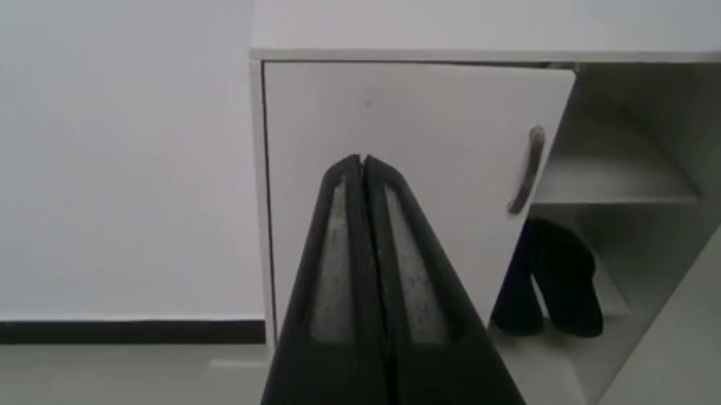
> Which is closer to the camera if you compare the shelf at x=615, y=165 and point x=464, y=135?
point x=464, y=135
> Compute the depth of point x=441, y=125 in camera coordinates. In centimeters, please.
45.6 cm
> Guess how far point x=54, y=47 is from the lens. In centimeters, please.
68.2 cm
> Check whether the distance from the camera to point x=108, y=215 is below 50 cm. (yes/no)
no
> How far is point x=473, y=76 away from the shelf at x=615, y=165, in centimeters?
35.4 cm
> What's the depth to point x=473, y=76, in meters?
0.431 m
